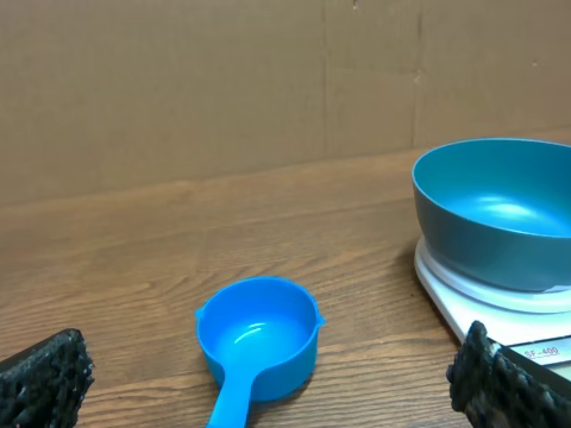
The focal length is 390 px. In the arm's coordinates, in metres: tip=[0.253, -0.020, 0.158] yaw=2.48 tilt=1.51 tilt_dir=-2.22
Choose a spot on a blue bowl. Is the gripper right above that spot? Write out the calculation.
Blue bowl: pixel (537, 209)
Spot straight below the gripper: below the picture
Error right in the picture: about 0.231 m
Error up in the picture: about 0.248 m
Picture right, in the arm's axes = (cos(yaw), sin(yaw)) = (cos(2.48), sin(2.48)) = (-0.789, 0.614)
Picture up, in the arm's axes = (-sin(yaw), cos(yaw)) = (-0.614, -0.789)
Move = error right * picture right + error up * picture up = 0.231 * (-0.789, 0.614) + 0.248 * (-0.614, -0.789) = (-0.335, -0.054) m
Target = tip + move = (0.253, -0.020) + (-0.335, -0.054) = (-0.082, -0.074) m
Length of the move = sqrt((-0.335)^2 + (-0.054)^2) = 0.339 m
Lined up (within 0.02 m)? 0.339 >= 0.02, so no
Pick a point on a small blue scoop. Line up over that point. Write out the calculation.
Small blue scoop: pixel (259, 320)
Spot straight below the gripper: below the picture
Error right in the picture: about -0.027 m
Error up in the picture: about 0.167 m
Picture right, in the arm's axes = (cos(yaw), sin(yaw)) = (cos(2.48), sin(2.48)) = (-0.789, 0.614)
Picture up, in the arm's axes = (-sin(yaw), cos(yaw)) = (-0.614, -0.789)
Move = error right * picture right + error up * picture up = -0.027 * (-0.789, 0.614) + 0.167 * (-0.614, -0.789) = (-0.081, -0.148) m
Target = tip + move = (0.253, -0.020) + (-0.081, -0.148) = (0.172, -0.168) m
Length of the move = sqrt((-0.081)^2 + (-0.148)^2) = 0.169 m
Lined up already (within 0.02 m)? 0.169 >= 0.02, so no
